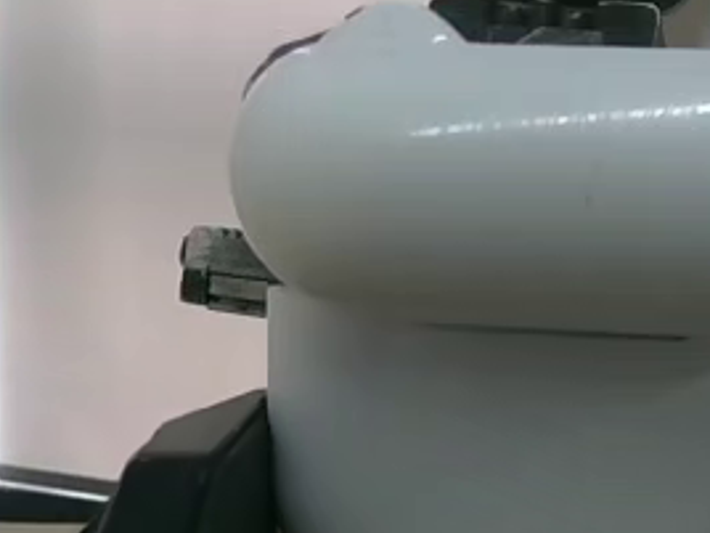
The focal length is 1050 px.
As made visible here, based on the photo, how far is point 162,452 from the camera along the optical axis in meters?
0.087

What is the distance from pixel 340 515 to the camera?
0.302 feet

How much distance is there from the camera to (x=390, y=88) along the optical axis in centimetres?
7.8

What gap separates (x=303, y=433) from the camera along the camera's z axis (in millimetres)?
93

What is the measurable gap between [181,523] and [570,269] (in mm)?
34

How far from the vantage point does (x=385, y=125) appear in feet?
0.250

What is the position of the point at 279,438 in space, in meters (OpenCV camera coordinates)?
(-0.007, 0.016, 0.096)

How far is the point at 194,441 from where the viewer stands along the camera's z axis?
0.090m

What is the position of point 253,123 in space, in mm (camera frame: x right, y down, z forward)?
(-8, -11, 82)

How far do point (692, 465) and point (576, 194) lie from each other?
0.094 ft

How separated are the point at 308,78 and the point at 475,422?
32 millimetres

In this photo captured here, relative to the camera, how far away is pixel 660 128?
0.237 feet

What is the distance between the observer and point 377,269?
78 millimetres

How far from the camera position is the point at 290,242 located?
3.17 inches

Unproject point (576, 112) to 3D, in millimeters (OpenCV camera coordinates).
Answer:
(16, -11, 74)
